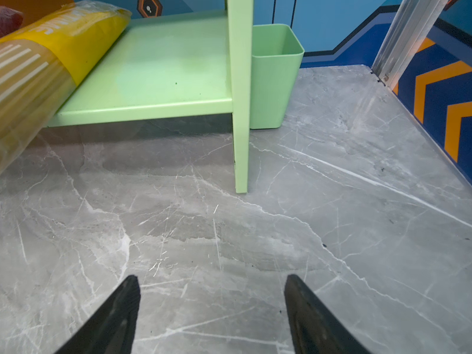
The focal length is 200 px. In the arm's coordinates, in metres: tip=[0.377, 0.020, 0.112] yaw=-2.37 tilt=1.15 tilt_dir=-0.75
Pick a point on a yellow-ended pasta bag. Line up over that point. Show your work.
Yellow-ended pasta bag: pixel (6, 86)
Spot straight below the gripper: (223, 311)
Error right in the image: about -0.121 m
Error up in the image: about 0.094 m
Image right, in the arm's axes = (cos(yaw), sin(yaw)) = (cos(-2.37), sin(-2.37)) = (-0.717, -0.697)
Image up, in the arm's axes = (-sin(yaw), cos(yaw)) = (0.697, -0.717)
Move = error right * image right + error up * image up = -0.121 * (-0.717, -0.697) + 0.094 * (0.697, -0.717) = (0.152, 0.017) m
Target = tip + move = (0.377, 0.020) + (0.152, 0.017) = (0.529, 0.037) m
Length of the move = sqrt(0.152^2 + 0.017^2) = 0.153 m
Lined up already (within 0.02 m)? 0.153 >= 0.02, so no
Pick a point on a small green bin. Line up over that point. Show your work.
Small green bin: pixel (278, 49)
Spot straight below the gripper: (223, 311)
Error right in the image: about 0.091 m
Error up in the image: about 0.284 m
Image right, in the arm's axes = (cos(yaw), sin(yaw)) = (cos(-2.37), sin(-2.37)) = (-0.717, -0.697)
Image up, in the arm's axes = (-sin(yaw), cos(yaw)) = (0.697, -0.717)
Move = error right * image right + error up * image up = 0.091 * (-0.717, -0.697) + 0.284 * (0.697, -0.717) = (0.133, -0.267) m
Target = tip + move = (0.377, 0.020) + (0.133, -0.267) = (0.510, -0.247) m
Length of the move = sqrt(0.133^2 + (-0.267)^2) = 0.298 m
Lined up already (within 0.02 m)? 0.298 >= 0.02, so no
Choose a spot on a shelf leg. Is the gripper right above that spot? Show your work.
Shelf leg: pixel (242, 48)
Spot straight below the gripper: (223, 311)
Error right in the image: about 0.022 m
Error up in the image: about 0.103 m
Image right, in the arm's axes = (cos(yaw), sin(yaw)) = (cos(-2.37), sin(-2.37)) = (-0.717, -0.697)
Image up, in the arm's axes = (-sin(yaw), cos(yaw)) = (0.697, -0.717)
Move = error right * image right + error up * image up = 0.022 * (-0.717, -0.697) + 0.103 * (0.697, -0.717) = (0.056, -0.089) m
Target = tip + move = (0.377, 0.020) + (0.056, -0.089) = (0.433, -0.069) m
Length of the move = sqrt(0.056^2 + (-0.089)^2) = 0.105 m
Lined up (within 0.02 m)? 0.105 >= 0.02, so no
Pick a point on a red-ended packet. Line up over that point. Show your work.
Red-ended packet: pixel (0, 22)
Spot straight below the gripper: (223, 311)
Error right in the image: about -0.262 m
Error up in the image: about 0.271 m
Image right, in the arm's axes = (cos(yaw), sin(yaw)) = (cos(-2.37), sin(-2.37)) = (-0.717, -0.697)
Image up, in the arm's axes = (-sin(yaw), cos(yaw)) = (0.697, -0.717)
Move = error right * image right + error up * image up = -0.262 * (-0.717, -0.697) + 0.271 * (0.697, -0.717) = (0.377, -0.012) m
Target = tip + move = (0.377, 0.020) + (0.377, -0.012) = (0.754, 0.008) m
Length of the move = sqrt(0.377^2 + (-0.012)^2) = 0.377 m
Lined up already (within 0.02 m)? 0.377 >= 0.02, so no
